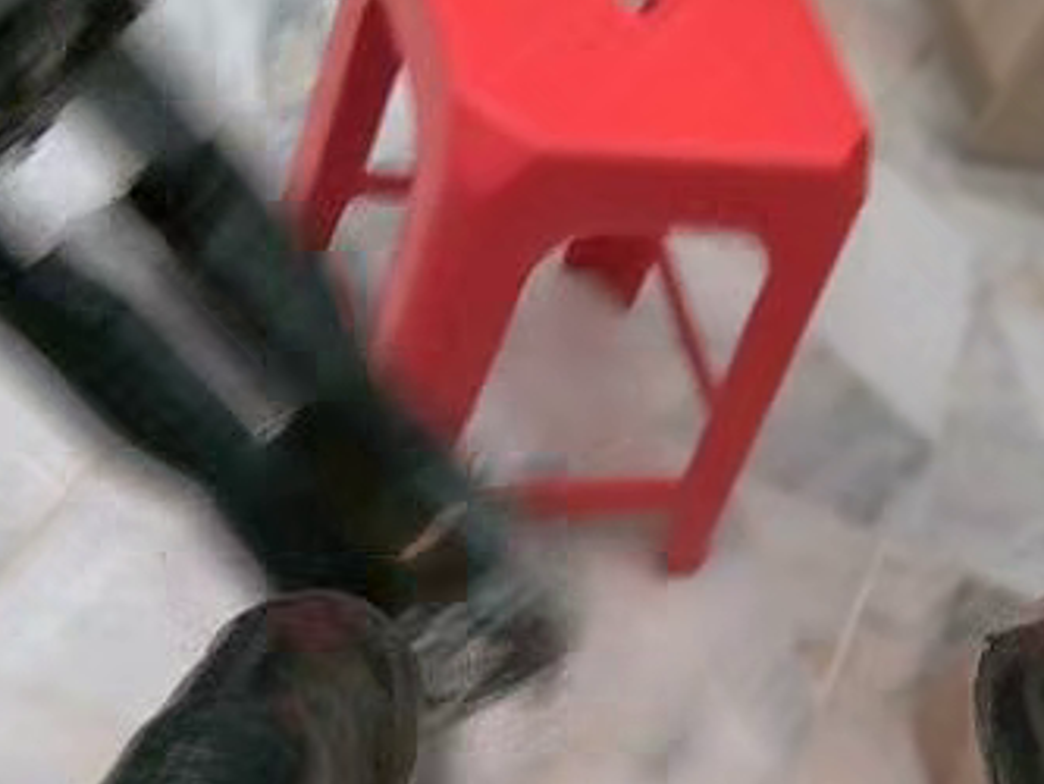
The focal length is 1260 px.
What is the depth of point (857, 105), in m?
0.761
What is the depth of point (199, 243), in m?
0.129
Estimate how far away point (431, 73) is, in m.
0.668
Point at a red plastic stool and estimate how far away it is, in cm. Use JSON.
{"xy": [600, 29], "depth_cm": 70.9}
